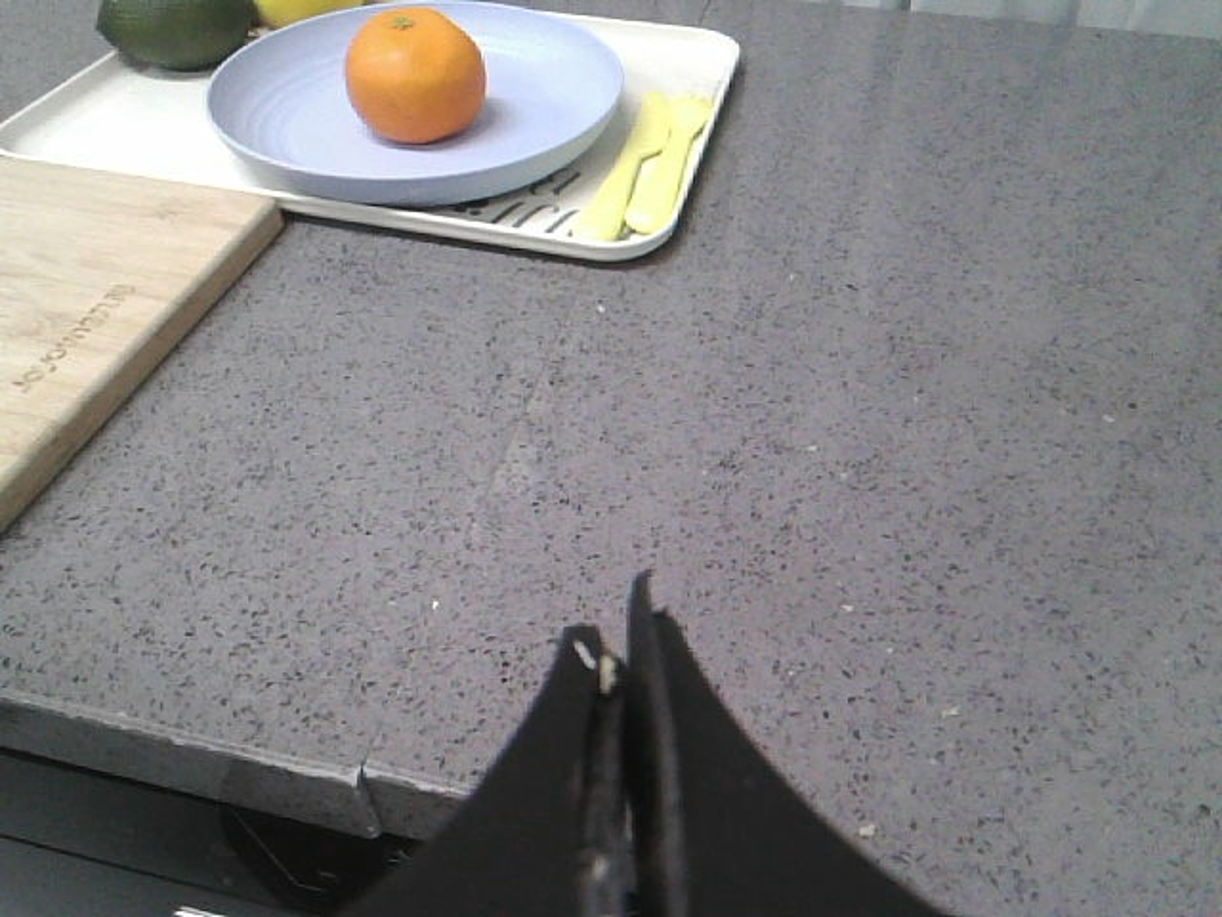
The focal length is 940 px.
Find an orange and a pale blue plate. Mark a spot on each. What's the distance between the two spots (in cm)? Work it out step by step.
Orange: pixel (413, 67), depth ≈ 47.6 cm
Pale blue plate: pixel (281, 113), depth ≈ 54.2 cm
Gap across the image ≈ 8.9 cm
Depth gap = 54.2 - 47.6 = 6.6 cm
Total distance = √(gap across the image² + depth gap²) = √(8.9² + 6.6²) = 11.1 cm
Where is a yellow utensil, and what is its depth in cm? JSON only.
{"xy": [600, 224], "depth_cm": 45.4}
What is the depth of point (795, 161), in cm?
52.2
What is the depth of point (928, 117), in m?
0.559
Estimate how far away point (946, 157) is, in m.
0.525
